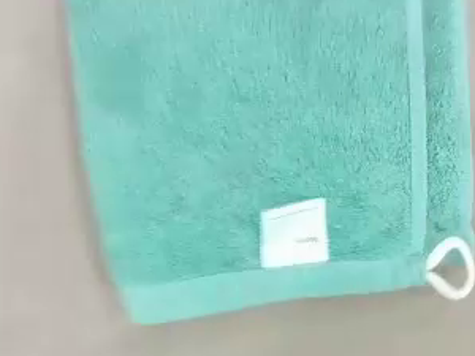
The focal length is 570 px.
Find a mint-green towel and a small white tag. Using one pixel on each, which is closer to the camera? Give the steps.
Mint-green towel: at (266, 3), depth ≈ 24.2 cm
Small white tag: at (295, 230), depth ≈ 27.9 cm
Comparison: 24.2 < 27.9
Closer to the camera: mint-green towel
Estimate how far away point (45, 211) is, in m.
0.264
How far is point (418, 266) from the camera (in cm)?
29.1
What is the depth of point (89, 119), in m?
0.251
